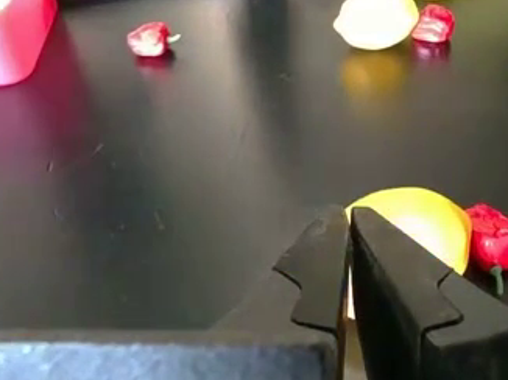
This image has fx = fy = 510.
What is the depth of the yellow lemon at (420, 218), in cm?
23.2
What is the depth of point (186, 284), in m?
0.27
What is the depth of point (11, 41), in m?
0.42
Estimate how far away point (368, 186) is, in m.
0.32
